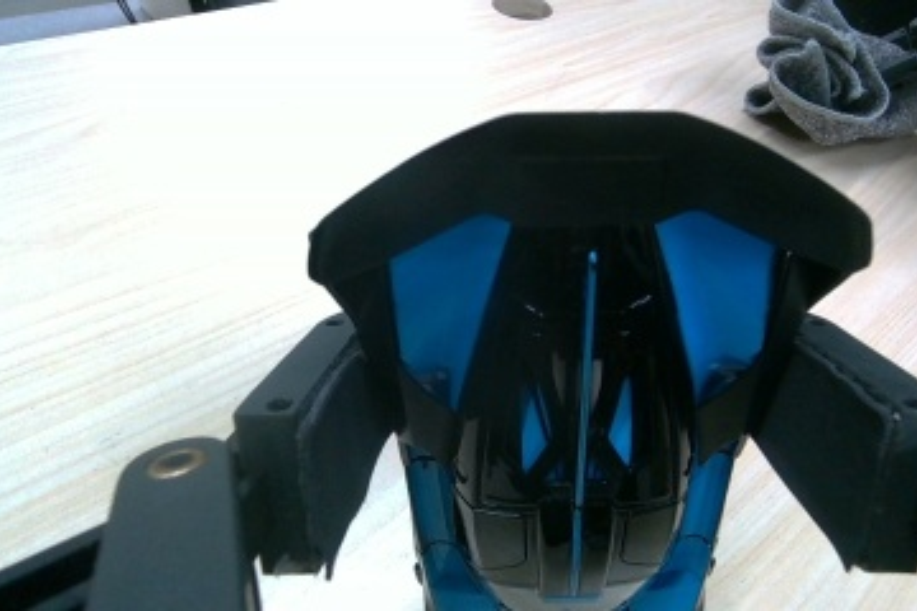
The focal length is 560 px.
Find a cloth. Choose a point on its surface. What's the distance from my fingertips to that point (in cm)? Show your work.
Where the fingertips would meet: at (561, 342), depth ≈ 11.4 cm
Cloth: at (824, 87), depth ≈ 33.0 cm
Ahead = object depth − fingertip depth = 33.0 − 11.4 = 21.6 cm
Right of the fingertips ≈ 17.6 cm
Down from the fingertips ≈ -13.9 cm
Total distance = √(ahead² + right² + down²) = √(21.6² + 17.6² + (-13.9)²) = 31.1 cm
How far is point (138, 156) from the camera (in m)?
0.278
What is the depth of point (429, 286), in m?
0.075
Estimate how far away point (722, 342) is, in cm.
7.8
